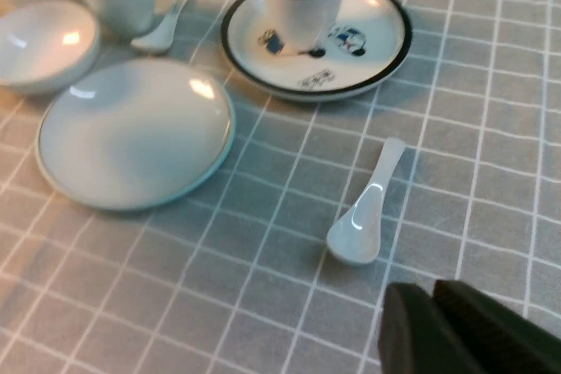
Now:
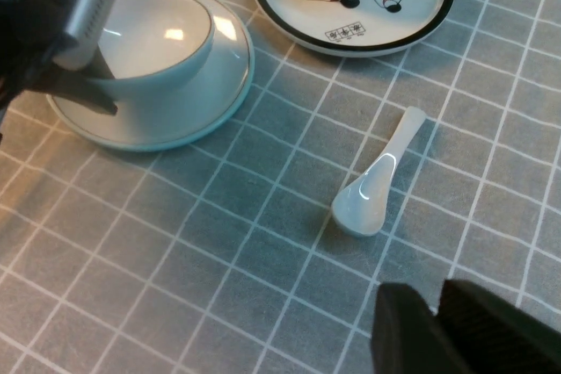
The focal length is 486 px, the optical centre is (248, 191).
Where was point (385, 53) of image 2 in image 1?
[357, 93]
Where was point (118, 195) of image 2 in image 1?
[118, 252]
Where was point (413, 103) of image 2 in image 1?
[391, 134]
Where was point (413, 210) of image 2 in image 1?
[407, 234]
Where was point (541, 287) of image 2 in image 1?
[546, 296]
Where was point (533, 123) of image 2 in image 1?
[510, 139]
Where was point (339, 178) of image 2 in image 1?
[331, 212]
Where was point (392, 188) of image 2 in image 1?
[384, 216]
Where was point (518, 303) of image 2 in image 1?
[525, 315]
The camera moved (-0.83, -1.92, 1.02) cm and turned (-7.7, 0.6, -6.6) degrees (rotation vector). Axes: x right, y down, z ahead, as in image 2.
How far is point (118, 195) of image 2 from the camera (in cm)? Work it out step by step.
Match in image 1: (118, 252)
Lens distortion: small
With the camera's turn undone = (118, 252) rotated by (7.7, -0.6, 6.6) degrees = (111, 171)
Shift in y = 171 − 195 = -24 px
Pixels from centre = 171 − 191 = -20 px
Depth = (focal length × move down − pixels from centre × move ahead) ÷ shift = (486 × (-1.92) − (-20) × 1.02) ÷ (-24) = (-933.12 − (-20.4)) ÷ (-24) = -912.72 ÷ (-24) = 38.0 cm
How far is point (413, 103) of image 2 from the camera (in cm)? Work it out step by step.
Match in image 1: (391, 134)
Lens distortion: small
With the camera's turn undone = (391, 134) rotated by (7.7, -0.6, 6.6) degrees = (398, 84)
Shift in y = 84 − 103 = -19 px
Pixels from centre = 84 − 191 = -107 px
Depth = (focal length × move down − pixels from centre × move ahead) ÷ shift = (486 × (-1.92) − (-107) × 1.02) ÷ (-19) = (-933.12 − (-109.14)) ÷ (-19) = -823.98 ÷ (-19) = 43.4 cm
